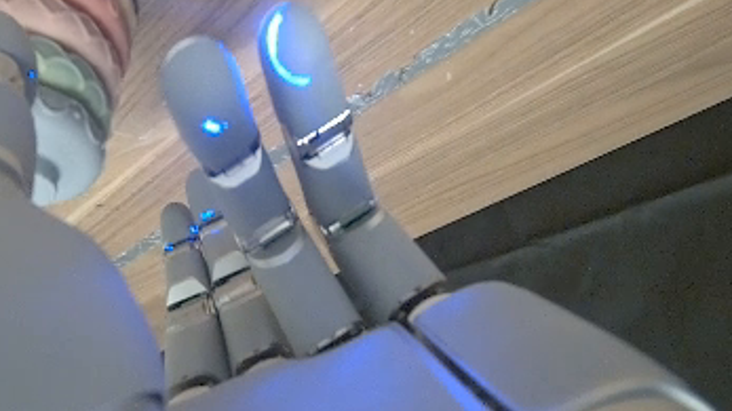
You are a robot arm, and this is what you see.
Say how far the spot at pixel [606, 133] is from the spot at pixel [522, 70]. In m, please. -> About 0.154 metres
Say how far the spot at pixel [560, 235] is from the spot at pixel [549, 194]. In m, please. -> About 0.039 metres
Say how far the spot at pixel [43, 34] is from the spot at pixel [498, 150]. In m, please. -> About 0.369 metres
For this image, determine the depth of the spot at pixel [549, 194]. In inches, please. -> About 20.5 inches
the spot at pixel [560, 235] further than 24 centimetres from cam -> Yes
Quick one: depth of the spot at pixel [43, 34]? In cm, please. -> About 15.3 centimetres
